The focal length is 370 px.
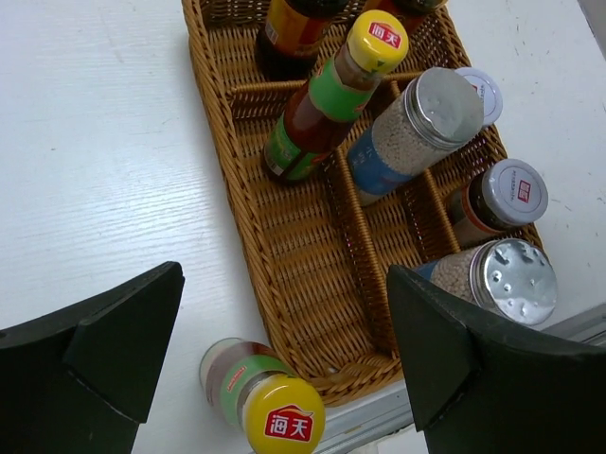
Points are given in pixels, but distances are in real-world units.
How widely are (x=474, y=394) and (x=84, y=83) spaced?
0.393m

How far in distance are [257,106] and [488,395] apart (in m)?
0.330

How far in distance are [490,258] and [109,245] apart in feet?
0.971

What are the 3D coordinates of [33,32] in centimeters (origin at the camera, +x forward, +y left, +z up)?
(33.9, 24.2, 18.3)

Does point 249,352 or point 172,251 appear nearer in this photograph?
point 249,352

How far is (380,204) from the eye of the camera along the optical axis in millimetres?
399

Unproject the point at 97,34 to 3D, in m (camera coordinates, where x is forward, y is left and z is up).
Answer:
(0.357, 0.193, 0.190)

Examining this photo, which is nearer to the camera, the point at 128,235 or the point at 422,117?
the point at 422,117

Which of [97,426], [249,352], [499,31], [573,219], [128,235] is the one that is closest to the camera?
[97,426]

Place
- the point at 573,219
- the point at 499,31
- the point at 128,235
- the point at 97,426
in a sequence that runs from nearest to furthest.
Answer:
the point at 97,426 < the point at 128,235 < the point at 573,219 < the point at 499,31

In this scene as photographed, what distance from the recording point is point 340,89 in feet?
0.759

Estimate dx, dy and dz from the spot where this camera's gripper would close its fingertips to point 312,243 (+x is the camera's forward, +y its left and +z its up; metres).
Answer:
(0.217, -0.022, 0.004)

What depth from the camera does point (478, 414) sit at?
7.4cm

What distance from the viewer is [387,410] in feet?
1.160

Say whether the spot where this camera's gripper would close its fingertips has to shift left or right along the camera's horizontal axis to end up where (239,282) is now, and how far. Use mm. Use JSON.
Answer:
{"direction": "left", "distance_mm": 47}

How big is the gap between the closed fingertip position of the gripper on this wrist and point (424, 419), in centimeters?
7.2

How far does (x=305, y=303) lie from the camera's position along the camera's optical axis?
13.78 inches

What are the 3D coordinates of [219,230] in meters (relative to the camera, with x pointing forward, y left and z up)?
(0.348, 0.071, 0.000)

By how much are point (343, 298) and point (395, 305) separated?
23.0 centimetres

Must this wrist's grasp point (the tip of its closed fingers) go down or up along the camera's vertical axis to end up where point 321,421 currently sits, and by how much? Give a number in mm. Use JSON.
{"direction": "down", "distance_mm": 61}

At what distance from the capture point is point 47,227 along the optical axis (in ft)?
1.005

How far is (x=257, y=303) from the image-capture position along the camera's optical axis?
341mm

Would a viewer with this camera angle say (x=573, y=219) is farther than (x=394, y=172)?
Yes

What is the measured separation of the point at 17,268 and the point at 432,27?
484 mm

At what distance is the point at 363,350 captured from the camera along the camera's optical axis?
1.162 ft

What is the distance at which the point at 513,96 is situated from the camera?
50.9 cm

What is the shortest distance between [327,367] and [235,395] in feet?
0.594
